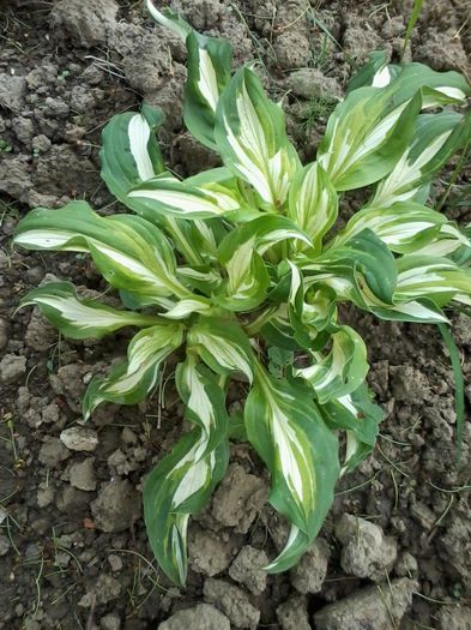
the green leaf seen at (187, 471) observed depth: 62.1cm
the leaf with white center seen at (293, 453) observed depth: 59.9cm
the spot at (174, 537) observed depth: 61.4cm
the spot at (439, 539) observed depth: 67.3cm
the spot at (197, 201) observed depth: 58.4cm
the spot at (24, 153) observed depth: 74.1cm
